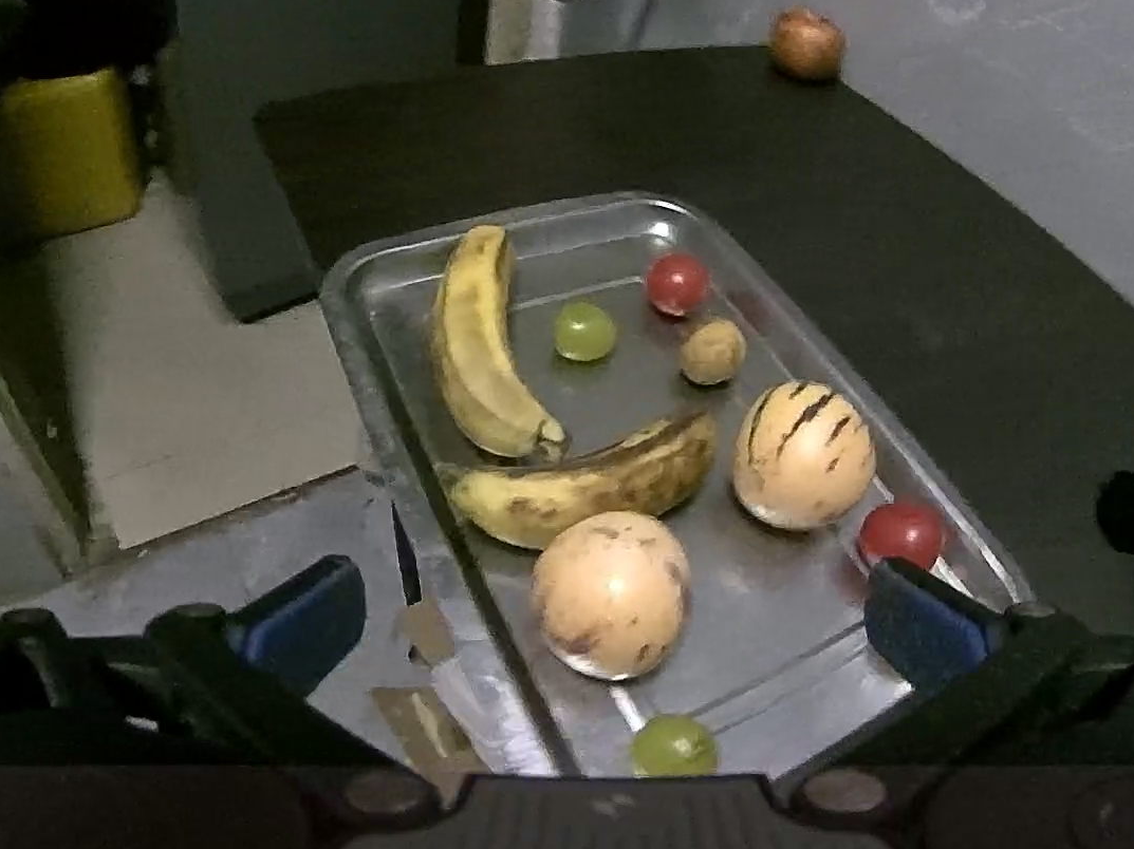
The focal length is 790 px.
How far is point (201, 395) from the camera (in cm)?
120.8
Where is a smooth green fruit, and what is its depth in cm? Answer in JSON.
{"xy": [673, 744], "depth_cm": 20.9}
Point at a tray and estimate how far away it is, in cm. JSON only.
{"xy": [774, 664], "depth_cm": 25.9}
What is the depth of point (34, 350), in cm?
119.5
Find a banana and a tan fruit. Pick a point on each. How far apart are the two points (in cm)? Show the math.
Banana: pixel (650, 469), depth: about 27.6 cm
Tan fruit: pixel (609, 588), depth: about 21.9 cm
Offset in the image plane: about 3.1 cm
Depth offset = 27.6 - 21.9 = 5.7 cm
Distance = sqrt(offset in the image plane^2 + depth offset^2) = sqrt(3.1^2 + 5.7^2) = 6.5 cm
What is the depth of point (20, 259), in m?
1.349
